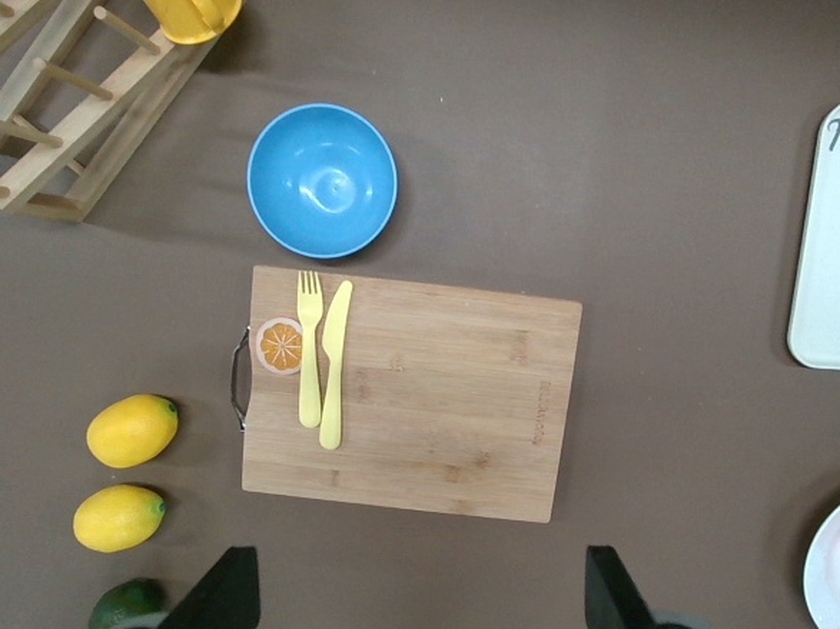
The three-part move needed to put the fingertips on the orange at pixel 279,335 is 7 inches left, 2 inches up and 16 inches forward.
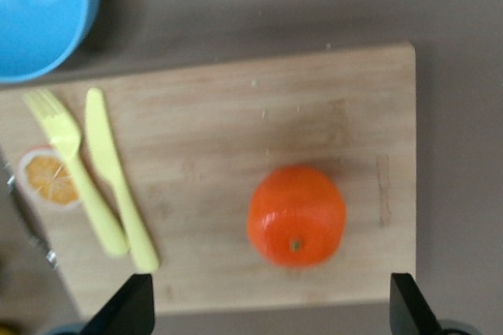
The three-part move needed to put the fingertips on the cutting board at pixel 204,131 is 2 inches left, 2 inches up and 6 inches forward.
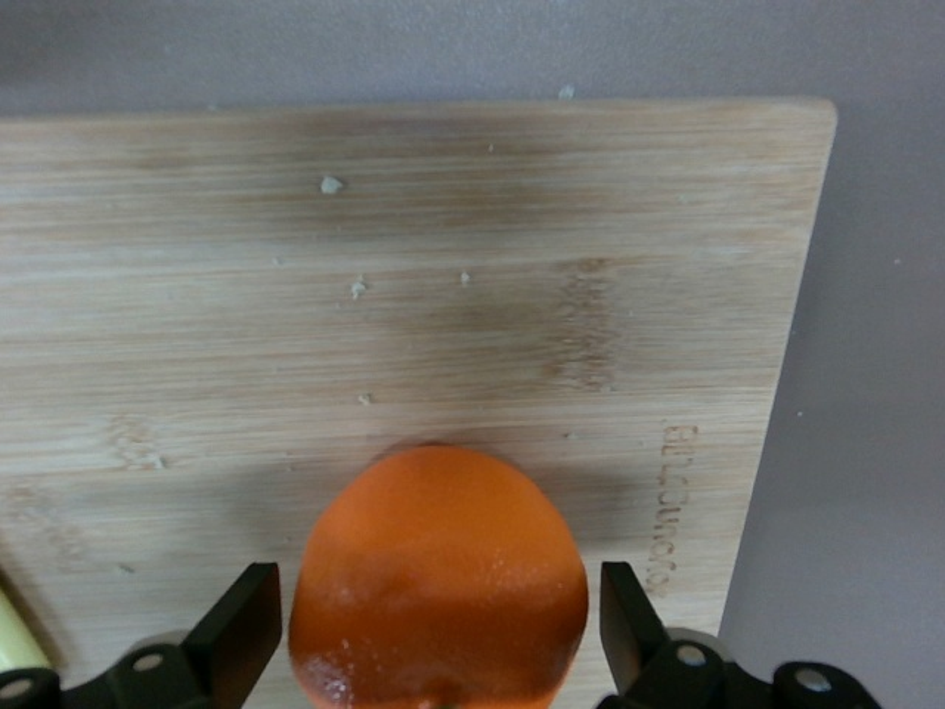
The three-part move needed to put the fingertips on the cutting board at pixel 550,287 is 1 inch right, 3 inches up and 1 inch back.
